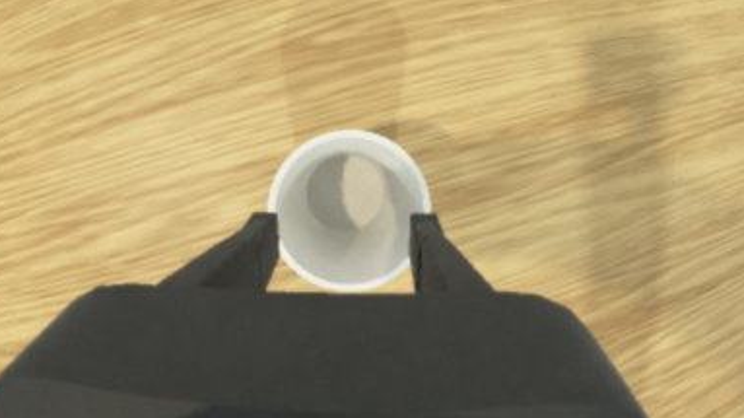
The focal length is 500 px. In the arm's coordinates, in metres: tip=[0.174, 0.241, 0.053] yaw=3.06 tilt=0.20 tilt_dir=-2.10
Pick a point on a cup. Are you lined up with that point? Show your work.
Cup: at (348, 209)
Spot straight below the gripper: (337, 190)
Error right in the image ~ 0.007 m
Error up in the image ~ -0.011 m
Image right, in the arm's axes = (cos(yaw), sin(yaw)) = (cos(3.06), sin(3.06)) = (-0.997, 0.082)
Image up, in the arm's axes = (-sin(yaw), cos(yaw)) = (-0.082, -0.997)
Move = error right * image right + error up * image up = 0.007 * (-0.997, 0.082) + (-0.011) * (-0.082, -0.997) = (-0.006, 0.012) m
Target = tip + move = (0.174, 0.241) + (-0.006, 0.012) = (0.168, 0.253) m
Length of the move = sqrt((-0.006)**2 + 0.012**2) = 0.013 m
Lined up (within 0.02 m)? 0.013 < 0.02, so yes
